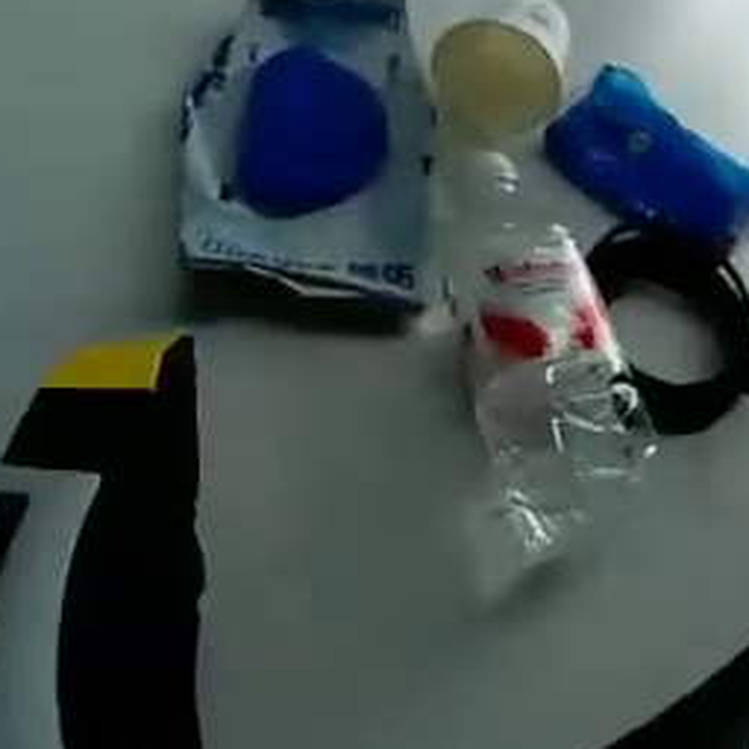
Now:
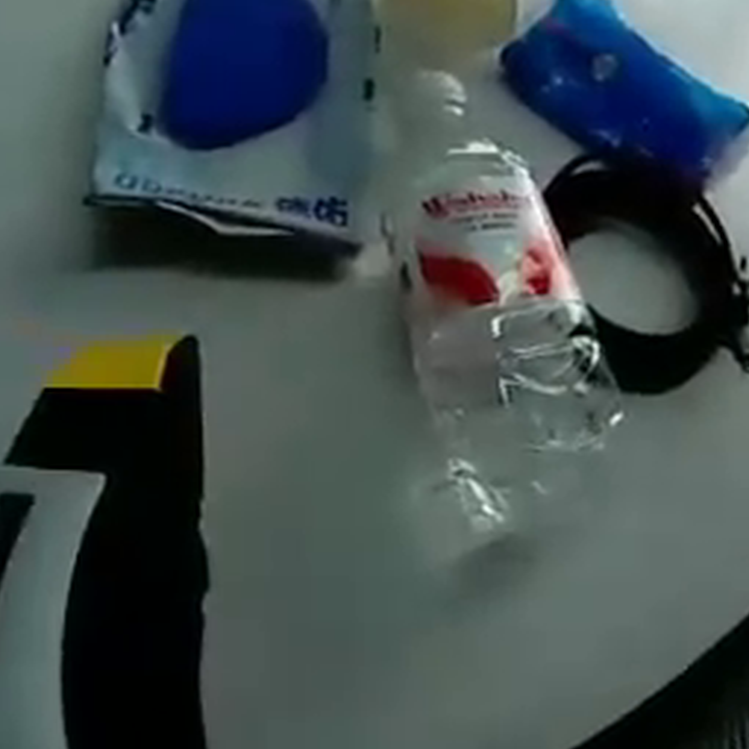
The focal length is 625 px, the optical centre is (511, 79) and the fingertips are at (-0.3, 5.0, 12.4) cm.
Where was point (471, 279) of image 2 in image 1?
[527, 335]
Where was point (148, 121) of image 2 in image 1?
[227, 191]
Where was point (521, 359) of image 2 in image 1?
[570, 402]
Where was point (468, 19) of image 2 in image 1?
[516, 103]
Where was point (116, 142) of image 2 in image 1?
[199, 210]
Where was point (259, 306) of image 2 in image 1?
[328, 357]
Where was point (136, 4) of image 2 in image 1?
[207, 81]
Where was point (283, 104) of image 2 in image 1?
[349, 178]
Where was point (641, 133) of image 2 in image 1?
[673, 204]
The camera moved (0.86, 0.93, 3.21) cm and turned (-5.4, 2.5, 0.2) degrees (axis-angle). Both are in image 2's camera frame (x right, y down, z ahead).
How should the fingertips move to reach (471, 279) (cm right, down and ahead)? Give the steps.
Match in image 1: (527, 335)
Lens distortion: too large to triangulate
Estimated depth ≈ 17.7 cm
Right of the camera ≈ -1.2 cm
Down from the camera ≈ 5.9 cm
Offset = (right, down, depth) − fingertips = (-1.2, 5.9, 17.7) − (-0.3, 5.0, 12.4) = (-0.9, 0.9, 5.3) cm
Between the fingers? no
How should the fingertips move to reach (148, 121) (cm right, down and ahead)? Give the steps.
Match in image 1: (227, 191)
Lens distortion: too large to triangulate
Estimated depth ≈ 22.3 cm
Right of the camera ≈ -14.8 cm
Down from the camera ≈ 1.7 cm
Offset = (right, down, depth) − fingertips = (-14.8, 1.7, 22.3) − (-0.3, 5.0, 12.4) = (-14.5, -3.3, 9.9) cm
Between the fingers? no
